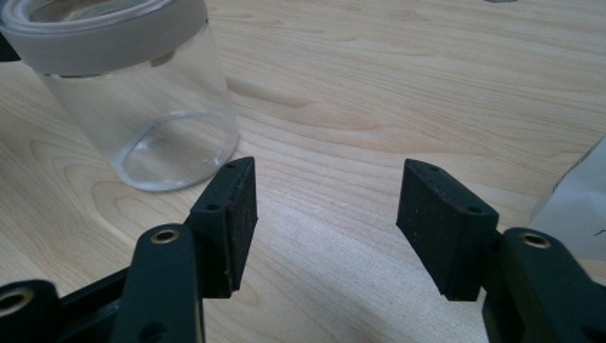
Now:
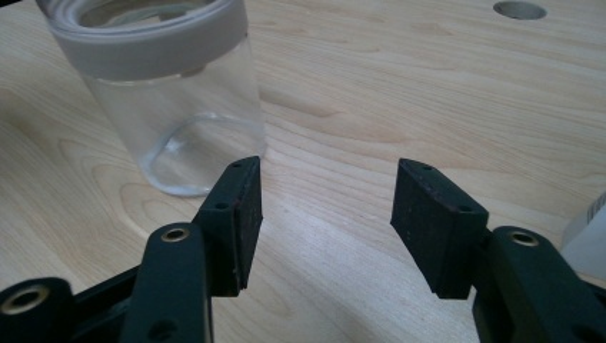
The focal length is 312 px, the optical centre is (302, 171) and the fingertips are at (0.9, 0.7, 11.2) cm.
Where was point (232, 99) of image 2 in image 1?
[199, 90]
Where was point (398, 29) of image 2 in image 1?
[374, 17]
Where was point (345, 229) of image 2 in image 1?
[316, 217]
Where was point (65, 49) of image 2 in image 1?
[14, 46]
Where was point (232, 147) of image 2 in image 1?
[205, 141]
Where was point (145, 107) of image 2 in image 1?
[108, 102]
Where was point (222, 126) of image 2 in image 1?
[194, 120]
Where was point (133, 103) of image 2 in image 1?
[95, 98]
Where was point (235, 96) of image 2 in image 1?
[202, 87]
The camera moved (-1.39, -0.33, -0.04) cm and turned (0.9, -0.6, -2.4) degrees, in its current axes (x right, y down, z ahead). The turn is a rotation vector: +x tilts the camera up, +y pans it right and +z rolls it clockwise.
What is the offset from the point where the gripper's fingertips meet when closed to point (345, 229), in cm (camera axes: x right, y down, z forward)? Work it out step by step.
In image 1: (316, 217)
Lens distortion: small
Without the rotation = (316, 217) rotated by (-0.9, 0.6, 2.4) degrees = (317, 223)
Parallax in x = 317 − 345 = -28 px
Pixels from centre = 317 − 302 = 15 px
Depth = (focal length × move right − pixels from centre × move ahead) ÷ parallax = (312 × (-1.39) − 15 × (-0.04)) ÷ (-28) = (-433.68 − (-0.6)) ÷ (-28) = -433.08 ÷ (-28) = 15.5 cm
Right of the camera = (x − centre x) × depth ÷ focal length = (345 − 302) × 15.5 ÷ 312 = 2.1 cm
Down from the camera = (y − centre y) × depth ÷ focal length = (229 − 171) × 15.5 ÷ 312 = 2.9 cm
From the fingertips = (right, down, depth) − fingertips = (2.1, 2.9, 15.5) − (0.9, 0.7, 11.2) = (1.2, 2.2, 4.3) cm
Is that point where the fingertips would close? no
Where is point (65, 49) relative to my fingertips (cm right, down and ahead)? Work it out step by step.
In image 1: (14, 46)
Lens distortion: small
Without the rotation = (14, 46) rotated by (-0.9, 0.6, 2.4) degrees = (27, 41)
Parallax in x = 27 − 65 = -38 px
Pixels from centre = 27 − 302 = -275 px
Depth = (focal length × move right − pixels from centre × move ahead) ÷ parallax = (312 × (-1.39) − (-275) × (-0.04)) ÷ (-38) = (-433.68 − 11) ÷ (-38) = -444.68 ÷ (-38) = 11.7 cm
Right of the camera = (x − centre x) × depth ÷ focal length = (65 − 302) × 11.7 ÷ 312 = -8.9 cm
Down from the camera = (y − centre y) × depth ÷ focal length = (49 − 171) × 11.7 ÷ 312 = -4.6 cm
From the fingertips = (right, down, depth) − fingertips = (-8.9, -4.6, 11.7) − (0.9, 0.7, 11.2) = (-9.8, -5.3, 0.5) cm
Is that point where the fingertips would close? no
